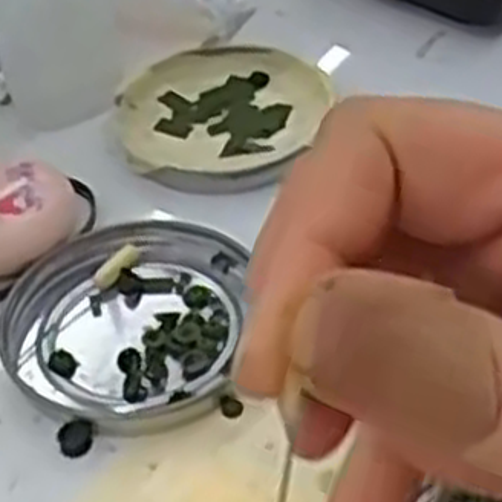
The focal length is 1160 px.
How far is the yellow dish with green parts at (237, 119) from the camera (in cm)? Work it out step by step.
Edges: (116, 102), (334, 102)
Real size ≈ 8.1 cm
Size in pixels = 334 − 116 = 218 px
Depth = focal length × real size / size in pixels = 1160 × 8.1 / 218 = 43.1 cm
